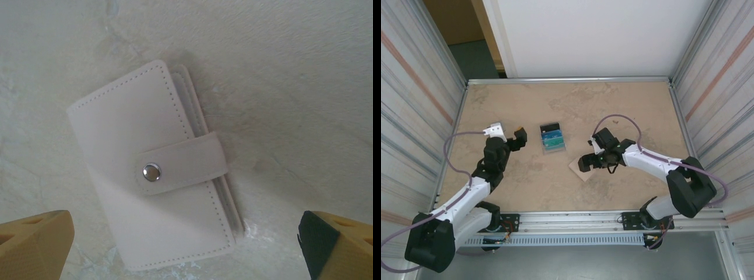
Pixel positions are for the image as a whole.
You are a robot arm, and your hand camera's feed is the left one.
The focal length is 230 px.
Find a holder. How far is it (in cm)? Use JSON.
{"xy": [128, 128], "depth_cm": 12.4}
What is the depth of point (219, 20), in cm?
12.0
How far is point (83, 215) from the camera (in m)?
0.168
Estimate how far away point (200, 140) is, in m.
0.113
